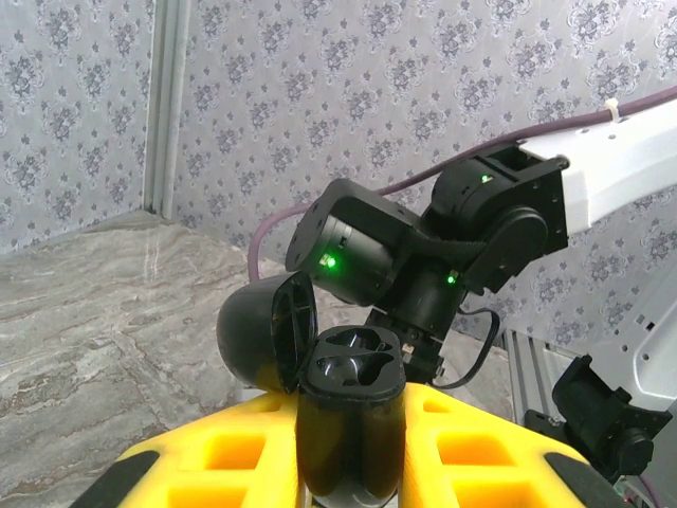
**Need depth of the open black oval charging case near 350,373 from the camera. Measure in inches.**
3.3

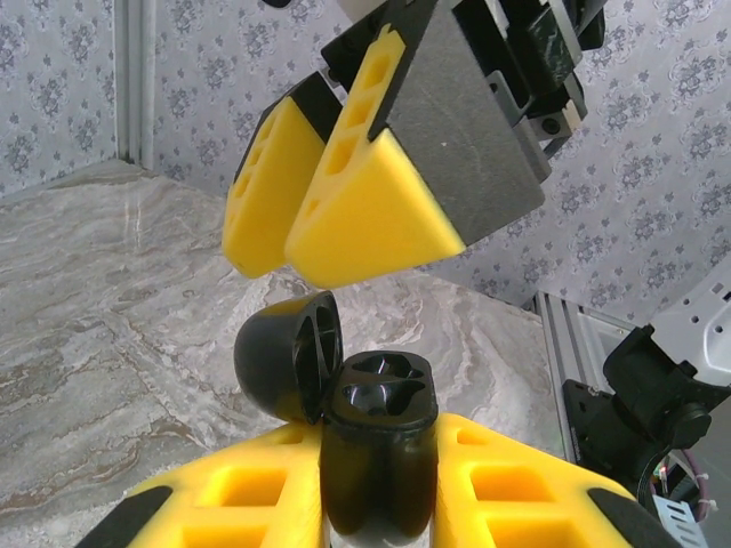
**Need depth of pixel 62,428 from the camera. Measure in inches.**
13.2

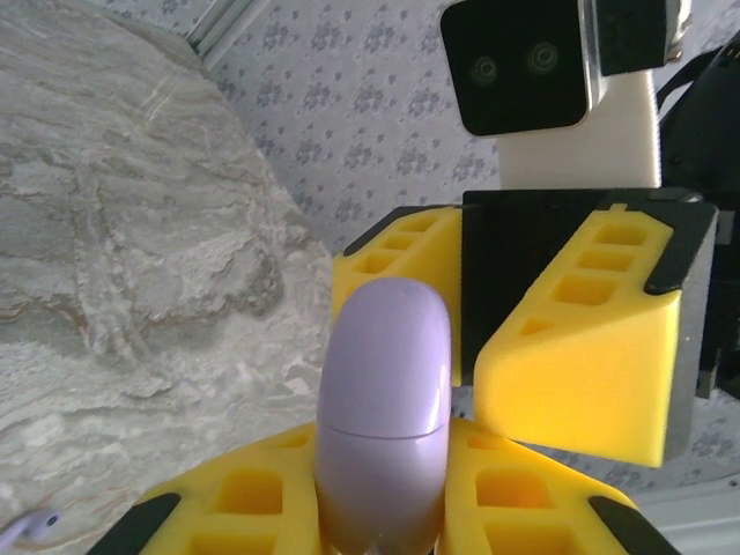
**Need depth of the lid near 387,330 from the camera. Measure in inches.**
2.6

